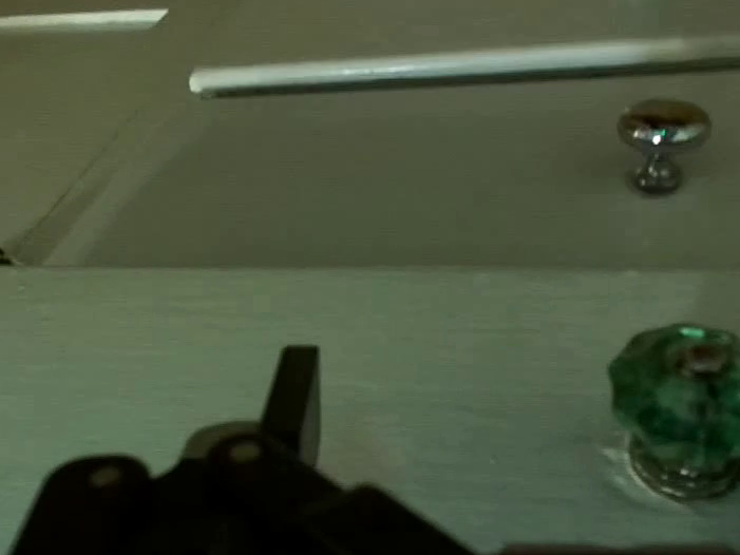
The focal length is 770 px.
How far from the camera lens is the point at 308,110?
0.376m

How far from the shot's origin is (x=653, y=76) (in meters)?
0.350

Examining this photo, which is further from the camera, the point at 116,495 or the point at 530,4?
the point at 530,4

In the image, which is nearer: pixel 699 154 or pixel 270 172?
pixel 699 154

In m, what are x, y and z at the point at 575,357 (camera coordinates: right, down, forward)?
(0.054, 0.021, 0.201)

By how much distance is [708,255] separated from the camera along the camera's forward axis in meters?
0.247

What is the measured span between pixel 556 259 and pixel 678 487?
0.352ft

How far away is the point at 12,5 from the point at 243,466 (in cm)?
59.9

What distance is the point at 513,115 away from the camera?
34.0 cm

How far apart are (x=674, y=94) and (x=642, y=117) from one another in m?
0.079

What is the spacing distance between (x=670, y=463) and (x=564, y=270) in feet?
0.339

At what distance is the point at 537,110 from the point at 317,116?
0.337 ft

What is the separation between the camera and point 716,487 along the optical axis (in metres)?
0.160

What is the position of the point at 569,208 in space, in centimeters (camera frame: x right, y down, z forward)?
(7.2, -2.5, 27.8)

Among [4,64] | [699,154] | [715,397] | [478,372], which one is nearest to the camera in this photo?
[715,397]

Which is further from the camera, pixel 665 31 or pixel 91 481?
pixel 665 31

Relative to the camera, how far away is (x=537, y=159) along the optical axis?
1.008ft

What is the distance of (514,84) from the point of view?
0.362m

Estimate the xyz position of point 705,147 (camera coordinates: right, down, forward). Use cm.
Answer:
(12.8, -5.0, 29.6)

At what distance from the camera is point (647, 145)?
265 mm

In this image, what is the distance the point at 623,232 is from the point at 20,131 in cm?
32.9

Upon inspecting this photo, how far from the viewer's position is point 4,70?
50.8 centimetres

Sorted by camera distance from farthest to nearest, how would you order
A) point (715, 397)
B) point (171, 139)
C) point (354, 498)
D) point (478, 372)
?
1. point (171, 139)
2. point (478, 372)
3. point (715, 397)
4. point (354, 498)
